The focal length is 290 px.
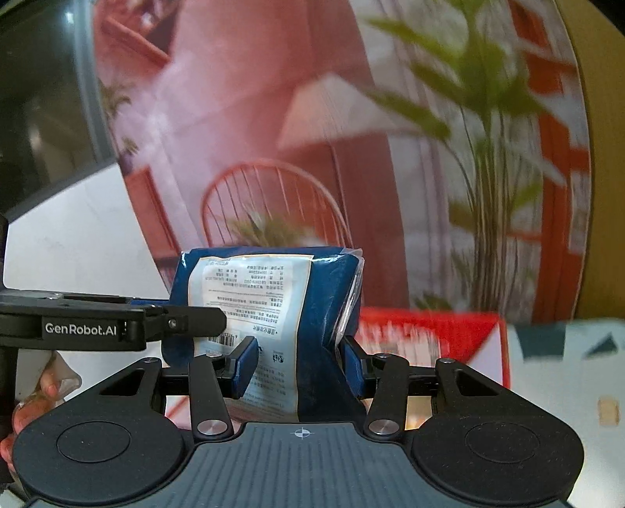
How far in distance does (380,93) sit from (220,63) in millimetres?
373

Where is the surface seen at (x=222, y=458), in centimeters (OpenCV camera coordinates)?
(-1.5, 3.6, 4.7)

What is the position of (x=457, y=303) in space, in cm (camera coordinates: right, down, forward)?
(34.3, 6.5, 57.4)

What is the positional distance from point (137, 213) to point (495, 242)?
1.07 meters

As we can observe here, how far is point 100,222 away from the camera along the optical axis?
1.02 metres

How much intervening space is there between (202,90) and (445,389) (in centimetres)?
75.1

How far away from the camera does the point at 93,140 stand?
1.03 m

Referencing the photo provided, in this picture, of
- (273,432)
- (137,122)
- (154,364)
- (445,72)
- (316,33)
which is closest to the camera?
(273,432)

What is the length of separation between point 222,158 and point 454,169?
0.52 metres

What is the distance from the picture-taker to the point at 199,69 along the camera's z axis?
1.805 ft

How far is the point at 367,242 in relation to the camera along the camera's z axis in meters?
0.61

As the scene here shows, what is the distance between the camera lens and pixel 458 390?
0.220 ft

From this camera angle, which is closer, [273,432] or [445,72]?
[273,432]

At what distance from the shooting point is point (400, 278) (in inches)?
24.18

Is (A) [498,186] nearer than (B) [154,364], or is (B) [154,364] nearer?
(B) [154,364]

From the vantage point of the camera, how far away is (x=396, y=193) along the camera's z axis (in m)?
0.53

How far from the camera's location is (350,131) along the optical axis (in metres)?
0.50

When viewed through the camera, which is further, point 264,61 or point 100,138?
point 100,138

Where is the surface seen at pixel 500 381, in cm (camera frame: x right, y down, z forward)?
(18.4, 9.9, 21.0)

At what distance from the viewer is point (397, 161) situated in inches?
19.39

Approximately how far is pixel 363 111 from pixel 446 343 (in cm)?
41.6

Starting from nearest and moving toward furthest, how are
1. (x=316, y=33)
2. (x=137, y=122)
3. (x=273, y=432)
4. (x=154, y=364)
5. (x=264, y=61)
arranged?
(x=273, y=432) → (x=154, y=364) → (x=316, y=33) → (x=264, y=61) → (x=137, y=122)

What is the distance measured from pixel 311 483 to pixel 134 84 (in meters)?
1.01
